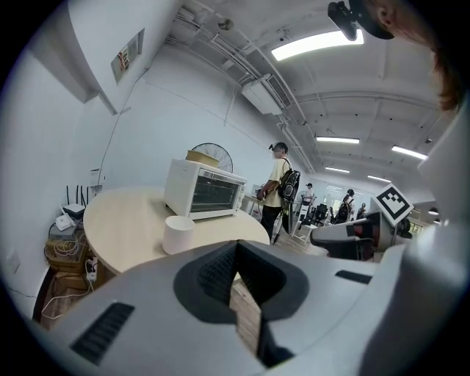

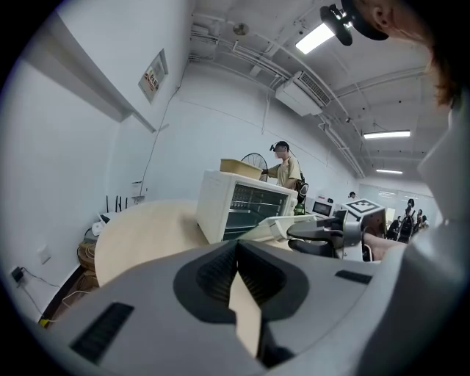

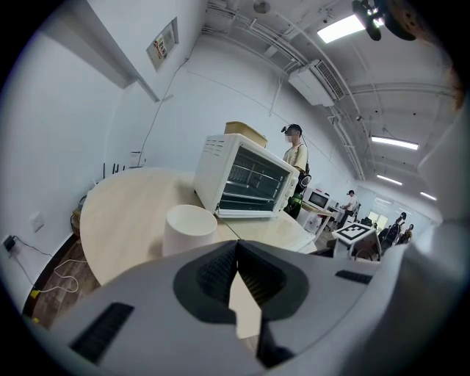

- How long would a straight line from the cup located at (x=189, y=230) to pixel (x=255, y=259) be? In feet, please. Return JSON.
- {"result_ft": 0.3}
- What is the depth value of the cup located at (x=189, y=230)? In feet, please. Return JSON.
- {"result_ft": 0.5}
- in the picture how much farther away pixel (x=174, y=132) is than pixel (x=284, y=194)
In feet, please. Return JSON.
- {"result_ft": 2.8}
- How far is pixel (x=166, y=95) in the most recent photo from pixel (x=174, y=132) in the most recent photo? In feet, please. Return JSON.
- {"result_ft": 1.9}
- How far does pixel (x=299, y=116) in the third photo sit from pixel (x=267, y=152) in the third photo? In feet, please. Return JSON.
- {"result_ft": 8.4}
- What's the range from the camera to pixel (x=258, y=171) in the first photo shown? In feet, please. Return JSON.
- {"result_ft": 10.0}
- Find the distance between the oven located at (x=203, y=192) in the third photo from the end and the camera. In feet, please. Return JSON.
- {"result_ft": 1.6}
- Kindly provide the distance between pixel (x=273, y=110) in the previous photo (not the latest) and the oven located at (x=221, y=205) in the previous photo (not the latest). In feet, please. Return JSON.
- {"result_ft": 8.4}
